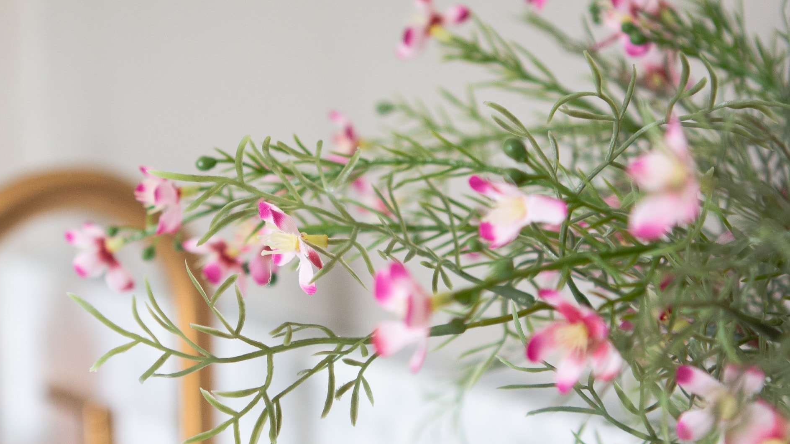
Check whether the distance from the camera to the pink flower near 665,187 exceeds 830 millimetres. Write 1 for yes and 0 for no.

0

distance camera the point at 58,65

roughly 935 millimetres

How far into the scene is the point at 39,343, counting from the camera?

roughly 947 millimetres

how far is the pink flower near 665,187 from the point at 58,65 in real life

roughly 562 millimetres

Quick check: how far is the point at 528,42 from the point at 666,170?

roughly 248 millimetres

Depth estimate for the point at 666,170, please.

roughly 428 millimetres

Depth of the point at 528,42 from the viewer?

roughly 666 millimetres

